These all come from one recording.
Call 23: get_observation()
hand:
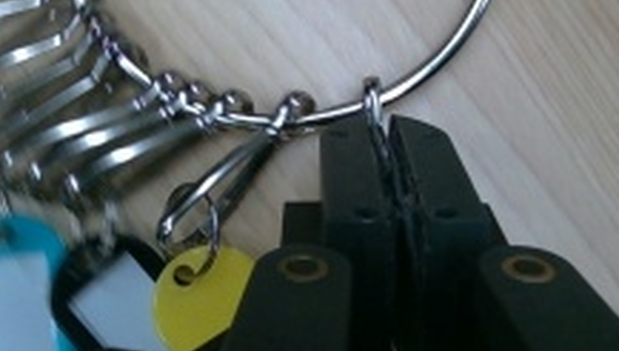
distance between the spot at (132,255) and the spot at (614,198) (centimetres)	9.4
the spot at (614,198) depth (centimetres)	12.1
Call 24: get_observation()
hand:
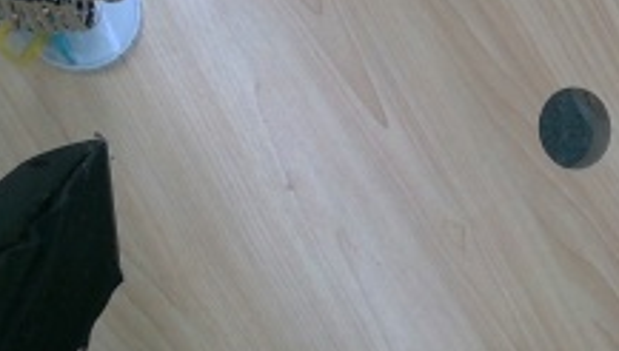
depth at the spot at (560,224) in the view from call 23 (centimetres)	12.1
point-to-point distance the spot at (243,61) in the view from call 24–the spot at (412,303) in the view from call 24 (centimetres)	16.2
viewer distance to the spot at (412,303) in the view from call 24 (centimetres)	34.9
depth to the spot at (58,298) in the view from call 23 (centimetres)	11.6
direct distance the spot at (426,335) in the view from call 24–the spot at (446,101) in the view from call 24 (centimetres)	13.2
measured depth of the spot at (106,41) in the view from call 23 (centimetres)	12.0
